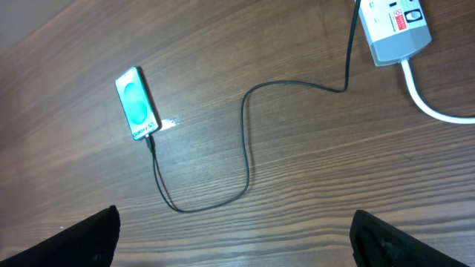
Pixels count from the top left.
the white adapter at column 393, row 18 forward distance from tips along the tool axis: 10.9 inches
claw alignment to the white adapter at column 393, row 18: right by 8.1 inches, then up by 3.1 inches
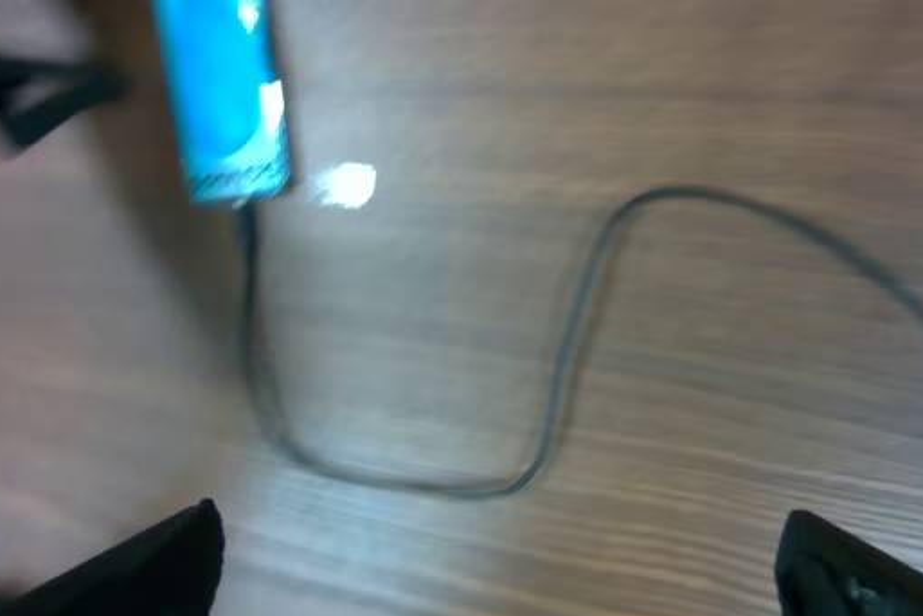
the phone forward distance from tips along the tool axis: 11.0 inches
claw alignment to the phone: left by 6.2 inches, then up by 1.9 inches
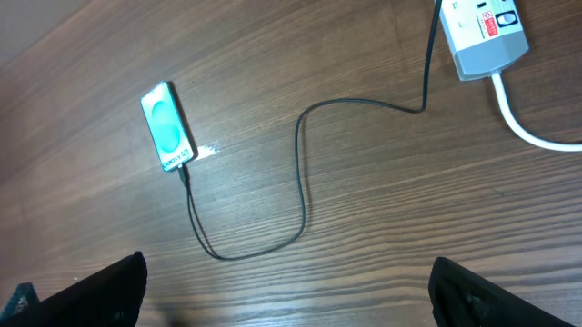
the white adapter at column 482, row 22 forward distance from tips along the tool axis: 10.9 inches
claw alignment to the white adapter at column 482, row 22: right by 8.1 inches, then up by 3.1 inches
